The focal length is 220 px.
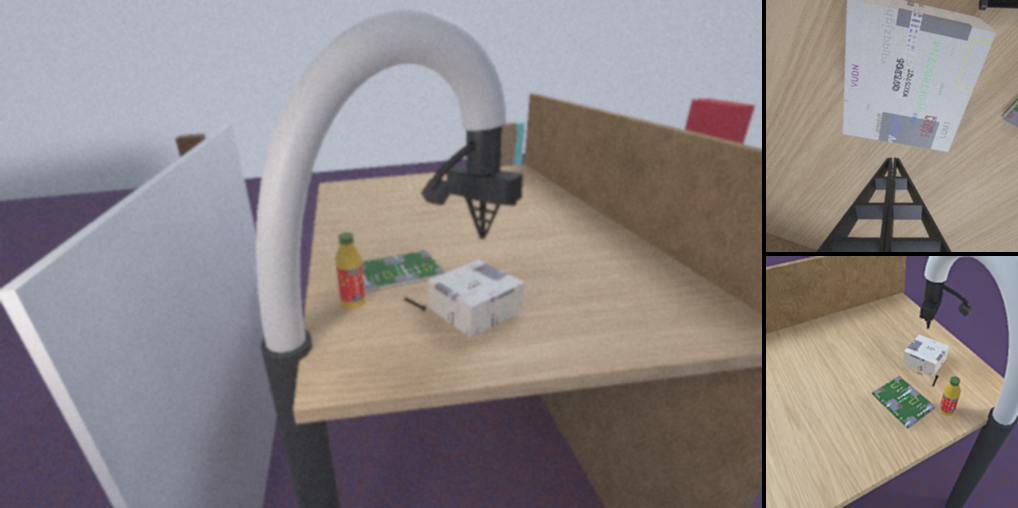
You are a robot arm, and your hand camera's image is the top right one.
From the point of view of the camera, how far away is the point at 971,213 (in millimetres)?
420

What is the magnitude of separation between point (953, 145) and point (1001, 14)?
181 millimetres

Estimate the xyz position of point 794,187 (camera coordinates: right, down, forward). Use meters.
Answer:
(-0.175, 0.110, 0.416)

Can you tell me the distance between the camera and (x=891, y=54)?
19.3 centimetres

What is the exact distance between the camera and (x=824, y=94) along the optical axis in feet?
0.978

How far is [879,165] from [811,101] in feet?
0.469

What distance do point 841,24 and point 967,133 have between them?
213 mm

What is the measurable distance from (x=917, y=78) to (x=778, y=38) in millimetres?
171

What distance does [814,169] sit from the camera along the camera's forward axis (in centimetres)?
38.4

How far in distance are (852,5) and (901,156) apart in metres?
0.228

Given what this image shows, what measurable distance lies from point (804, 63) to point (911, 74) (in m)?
0.146

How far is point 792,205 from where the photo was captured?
448mm

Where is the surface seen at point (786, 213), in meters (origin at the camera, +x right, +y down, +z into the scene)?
(-0.210, 0.175, 0.465)

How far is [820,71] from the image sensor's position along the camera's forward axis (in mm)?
280

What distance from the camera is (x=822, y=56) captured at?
0.269 meters

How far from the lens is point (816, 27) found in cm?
25.0

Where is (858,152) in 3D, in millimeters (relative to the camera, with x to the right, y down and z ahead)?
(-52, 40, 352)

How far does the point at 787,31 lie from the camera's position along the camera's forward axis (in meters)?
0.256
